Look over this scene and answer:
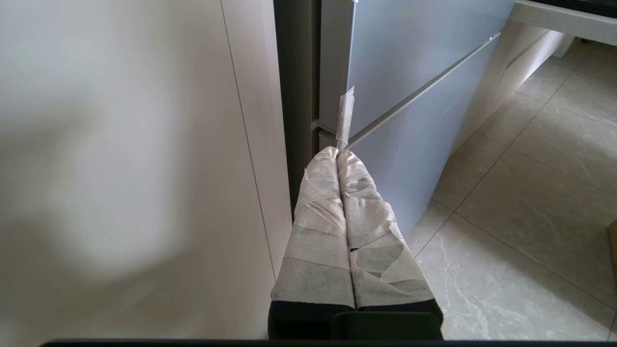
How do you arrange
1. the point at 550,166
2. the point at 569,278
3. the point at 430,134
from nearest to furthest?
the point at 430,134 < the point at 569,278 < the point at 550,166

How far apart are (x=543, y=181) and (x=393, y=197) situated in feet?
4.010

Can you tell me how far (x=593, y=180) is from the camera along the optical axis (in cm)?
157.1

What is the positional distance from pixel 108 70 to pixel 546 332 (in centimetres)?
145.3

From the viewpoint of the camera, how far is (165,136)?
12.81 inches

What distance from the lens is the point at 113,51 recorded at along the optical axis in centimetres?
24.9

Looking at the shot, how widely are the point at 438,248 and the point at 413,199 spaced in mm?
417

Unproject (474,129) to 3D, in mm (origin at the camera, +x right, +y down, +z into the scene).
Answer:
(891, -260, 1684)

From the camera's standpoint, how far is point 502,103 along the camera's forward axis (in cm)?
199.1

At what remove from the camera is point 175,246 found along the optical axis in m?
0.427

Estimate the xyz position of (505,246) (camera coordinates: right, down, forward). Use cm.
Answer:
(82.9, 28.9, 131.1)

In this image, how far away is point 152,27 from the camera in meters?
0.261

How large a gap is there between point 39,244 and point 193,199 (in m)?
0.158

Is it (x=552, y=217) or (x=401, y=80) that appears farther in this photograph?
(x=552, y=217)

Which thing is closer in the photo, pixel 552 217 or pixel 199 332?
pixel 199 332

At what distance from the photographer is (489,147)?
1.717 metres

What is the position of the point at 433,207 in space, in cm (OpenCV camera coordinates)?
(57.6, 13.7, 144.8)

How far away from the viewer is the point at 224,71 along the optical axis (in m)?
0.336

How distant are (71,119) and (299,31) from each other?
257 millimetres

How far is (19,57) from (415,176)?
2.718 ft

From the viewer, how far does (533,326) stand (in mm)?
1105

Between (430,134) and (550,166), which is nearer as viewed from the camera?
(430,134)

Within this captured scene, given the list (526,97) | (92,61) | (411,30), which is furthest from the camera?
(526,97)
